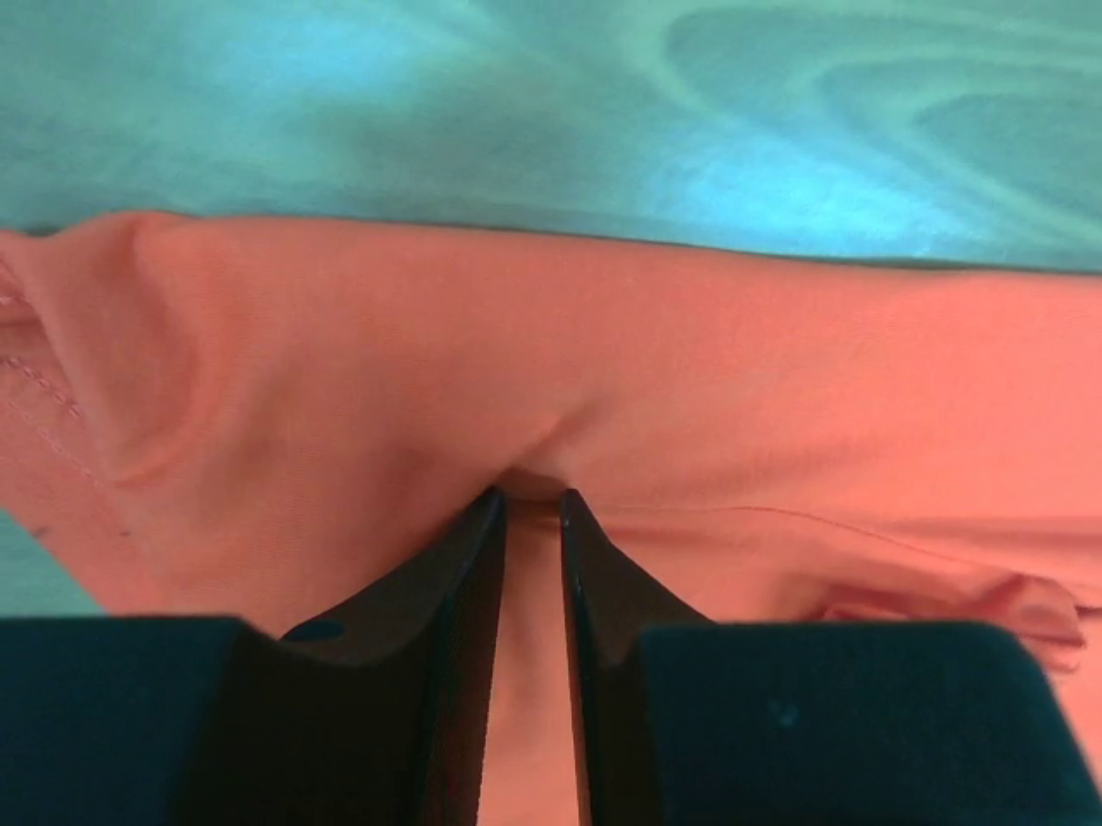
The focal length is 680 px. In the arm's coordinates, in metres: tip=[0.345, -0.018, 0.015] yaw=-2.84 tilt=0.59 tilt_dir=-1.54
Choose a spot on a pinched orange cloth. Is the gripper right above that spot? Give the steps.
Pinched orange cloth: at (253, 405)
Where the gripper would land: (529, 494)
Gap right in the picture ≈ -0.054 m
Gap up in the picture ≈ 0.024 m
Picture right, in the arm's axes = (cos(yaw), sin(yaw)) = (cos(-2.84), sin(-2.84)) = (-0.955, -0.297)
Picture up, in the arm's axes = (-sin(yaw), cos(yaw)) = (0.297, -0.955)
Move = gap right × picture right + gap up × picture up = -0.054 × (-0.955, -0.297) + 0.024 × (0.297, -0.955) = (0.059, -0.007) m
New position = tip + move = (0.345, -0.018) + (0.059, -0.007) = (0.404, -0.025) m
Length of the move = √(0.059² + (-0.007)²) = 0.059 m
Lined up (within 0.02 m)? 0.059 ≥ 0.02, so no
